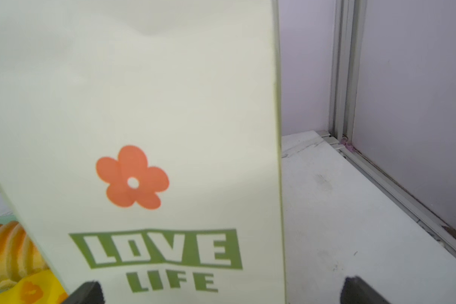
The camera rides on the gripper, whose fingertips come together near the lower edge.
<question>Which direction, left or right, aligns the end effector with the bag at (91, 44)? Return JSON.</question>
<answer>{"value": "left"}</answer>
